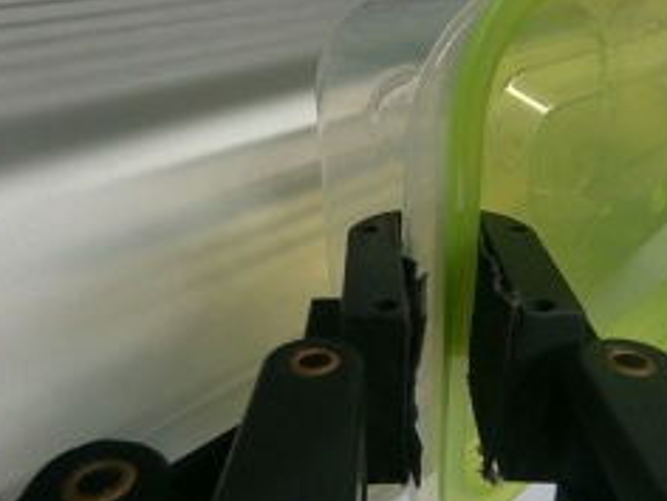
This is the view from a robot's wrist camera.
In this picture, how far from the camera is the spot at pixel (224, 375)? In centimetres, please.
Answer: I'd say 15.4cm.
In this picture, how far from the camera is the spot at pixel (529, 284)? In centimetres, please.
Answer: I'd say 8.1cm.
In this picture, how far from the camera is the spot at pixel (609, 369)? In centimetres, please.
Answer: I'd say 6.8cm.
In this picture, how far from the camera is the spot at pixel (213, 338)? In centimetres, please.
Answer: I'd say 15.8cm.
